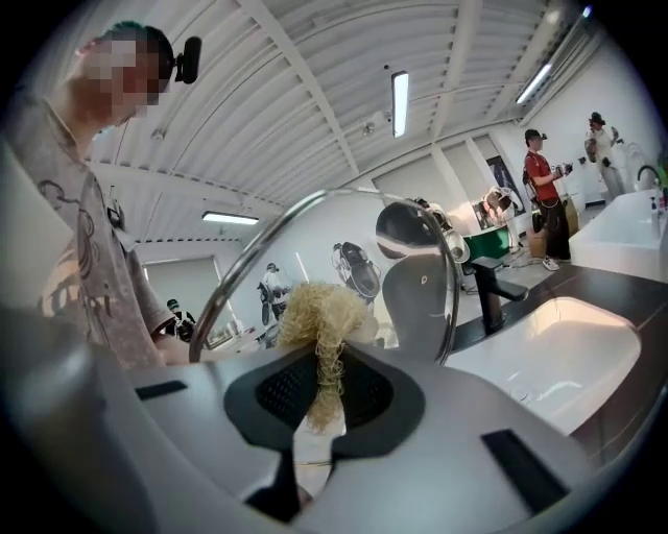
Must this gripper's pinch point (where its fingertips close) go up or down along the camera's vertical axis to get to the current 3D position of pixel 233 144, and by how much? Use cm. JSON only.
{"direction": "up", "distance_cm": 151.2}

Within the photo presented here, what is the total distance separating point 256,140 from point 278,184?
1.15m

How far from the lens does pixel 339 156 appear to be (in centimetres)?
264.4

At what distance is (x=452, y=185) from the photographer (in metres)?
2.74

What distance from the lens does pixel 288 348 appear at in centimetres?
8.6

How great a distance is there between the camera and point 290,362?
2.79 inches

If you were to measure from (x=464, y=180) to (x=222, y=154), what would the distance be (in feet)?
14.55

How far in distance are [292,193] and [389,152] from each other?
7.678 feet

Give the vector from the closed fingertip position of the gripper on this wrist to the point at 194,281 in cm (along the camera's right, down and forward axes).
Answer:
(-332.0, 38.6, 296.1)

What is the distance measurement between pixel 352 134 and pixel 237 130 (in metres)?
1.73

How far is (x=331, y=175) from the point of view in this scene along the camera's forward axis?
3.19 meters

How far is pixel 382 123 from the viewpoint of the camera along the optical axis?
2.05 m

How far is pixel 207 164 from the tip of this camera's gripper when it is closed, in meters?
2.54

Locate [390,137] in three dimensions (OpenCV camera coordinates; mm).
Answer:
(1111, -2425, 2464)

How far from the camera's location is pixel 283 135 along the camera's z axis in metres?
1.70

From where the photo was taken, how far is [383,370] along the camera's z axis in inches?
2.50

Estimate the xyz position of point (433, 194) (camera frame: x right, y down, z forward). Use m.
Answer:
(2.180, -1.486, 2.931)

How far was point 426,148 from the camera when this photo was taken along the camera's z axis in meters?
2.79

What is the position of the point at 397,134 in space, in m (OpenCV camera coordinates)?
(0.992, -2.002, 1.945)

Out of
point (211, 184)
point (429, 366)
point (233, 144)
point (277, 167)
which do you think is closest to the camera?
point (429, 366)

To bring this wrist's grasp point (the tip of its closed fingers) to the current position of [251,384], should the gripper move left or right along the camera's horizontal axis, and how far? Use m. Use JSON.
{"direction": "left", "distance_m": 0.026}

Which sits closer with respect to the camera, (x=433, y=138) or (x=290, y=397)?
(x=290, y=397)

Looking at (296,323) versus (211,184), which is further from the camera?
(211,184)

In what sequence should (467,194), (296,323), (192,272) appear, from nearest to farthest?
1. (296,323)
2. (467,194)
3. (192,272)

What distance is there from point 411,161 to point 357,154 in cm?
128.7

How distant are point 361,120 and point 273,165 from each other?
152.9cm

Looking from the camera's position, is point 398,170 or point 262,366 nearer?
point 262,366
